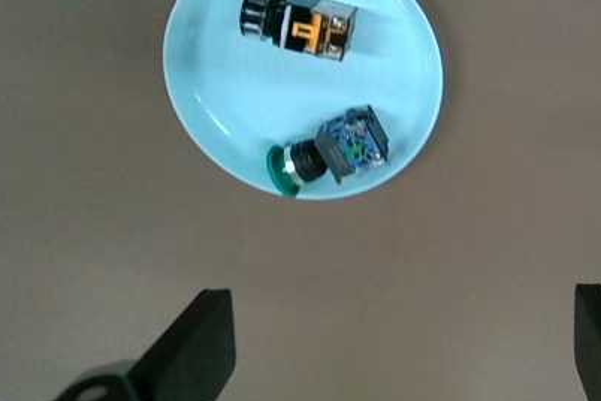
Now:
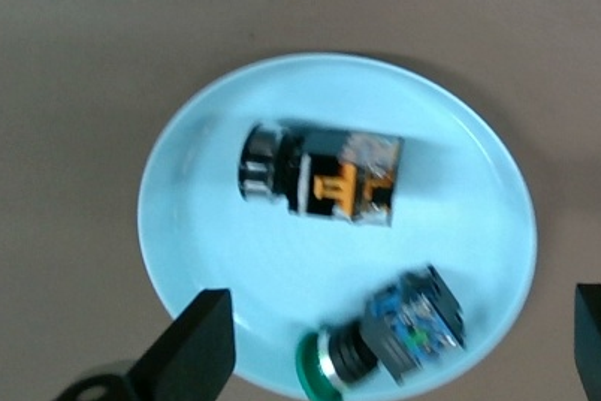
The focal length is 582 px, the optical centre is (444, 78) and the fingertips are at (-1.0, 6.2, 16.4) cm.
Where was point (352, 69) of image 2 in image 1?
out of view
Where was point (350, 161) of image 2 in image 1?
[318, 12]
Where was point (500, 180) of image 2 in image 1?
[423, 46]
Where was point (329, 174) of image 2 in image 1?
[303, 21]
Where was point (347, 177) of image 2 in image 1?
[315, 23]
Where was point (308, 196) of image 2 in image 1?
[287, 35]
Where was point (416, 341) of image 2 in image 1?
[353, 152]
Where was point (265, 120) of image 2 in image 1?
out of view
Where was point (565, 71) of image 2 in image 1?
out of view
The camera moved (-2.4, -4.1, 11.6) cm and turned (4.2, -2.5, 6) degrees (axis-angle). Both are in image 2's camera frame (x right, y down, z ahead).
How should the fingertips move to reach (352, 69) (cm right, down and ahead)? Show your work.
Same point in image 1: out of view, so can't triangulate
Depth by eye: about 25.9 cm
Right of the camera = (x - centre x) * depth / focal length = (352 - 444) * 25.9 / 582 = -4.1 cm
Down from the camera = (y - centre y) * depth / focal length = (69 - 78) * 25.9 / 582 = -0.4 cm
From the fingertips = (right, down, depth) - fingertips = (-4.1, -0.4, 25.9) - (-1.0, 6.2, 16.4) = (-3.1, -6.6, 9.5) cm
Is that point where the fingertips would close? no
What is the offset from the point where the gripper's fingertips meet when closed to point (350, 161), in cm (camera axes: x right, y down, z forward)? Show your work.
Same point in image 1: (318, 12)
Lens distortion: small
With the camera's turn undone = (318, 12) rotated by (-4.2, 2.5, -6) degrees = (341, 67)
Parallax in y = 67 - 161 = -94 px
Pixels from centre = 67 - 78 = -11 px
Depth = (focal length * move down - pixels from centre * move ahead) / parallax = (582 * (-4.1) - (-11) * 11.6) / (-94) = (-2386.2 - (-127.6)) / (-94) = -2258.6 / (-94) = 24.0 cm
Right of the camera = (x - centre x) * depth / focal length = (350 - 444) * 24.0 / 582 = -3.9 cm
Down from the camera = (y - centre y) * depth / focal length = (161 - 78) * 24.0 / 582 = 3.4 cm
From the fingertips = (right, down, depth) - fingertips = (-3.9, 3.4, 24.0) - (-1.0, 6.2, 16.4) = (-2.9, -2.8, 7.6) cm
Is that point where the fingertips would close? no
